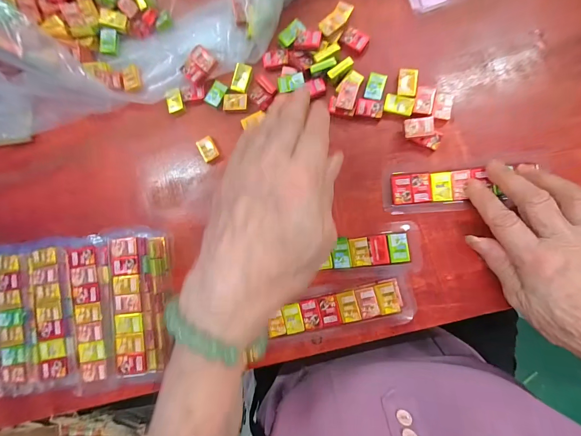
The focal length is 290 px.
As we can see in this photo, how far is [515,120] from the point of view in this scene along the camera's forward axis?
261 millimetres

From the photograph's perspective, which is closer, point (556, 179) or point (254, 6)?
point (556, 179)

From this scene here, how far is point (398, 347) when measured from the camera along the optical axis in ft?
1.080

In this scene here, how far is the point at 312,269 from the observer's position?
162mm

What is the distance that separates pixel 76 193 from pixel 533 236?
453mm

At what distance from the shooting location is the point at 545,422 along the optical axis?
0.220 metres

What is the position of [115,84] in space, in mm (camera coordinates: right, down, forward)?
(-189, -144, 309)

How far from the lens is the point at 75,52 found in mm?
305

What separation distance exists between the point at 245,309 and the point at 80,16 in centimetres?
38.2

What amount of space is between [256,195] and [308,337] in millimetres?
176

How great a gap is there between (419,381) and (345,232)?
0.517ft

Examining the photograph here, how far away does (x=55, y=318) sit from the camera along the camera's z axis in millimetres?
267

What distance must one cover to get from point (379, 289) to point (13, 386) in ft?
1.154

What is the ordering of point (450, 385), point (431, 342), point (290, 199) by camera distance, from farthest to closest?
point (431, 342) > point (450, 385) > point (290, 199)

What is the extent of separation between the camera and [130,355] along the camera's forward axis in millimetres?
251

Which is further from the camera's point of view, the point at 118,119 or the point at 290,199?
the point at 118,119

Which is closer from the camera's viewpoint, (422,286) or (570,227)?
(570,227)

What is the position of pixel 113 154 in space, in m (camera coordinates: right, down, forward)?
(-0.208, -0.074, 0.337)

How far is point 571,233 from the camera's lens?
20.6cm

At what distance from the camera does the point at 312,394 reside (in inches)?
10.36

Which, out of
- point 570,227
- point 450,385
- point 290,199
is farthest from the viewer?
point 450,385

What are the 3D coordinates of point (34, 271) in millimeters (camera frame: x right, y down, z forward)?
(-244, 51, 273)

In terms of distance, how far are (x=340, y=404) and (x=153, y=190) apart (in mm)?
280
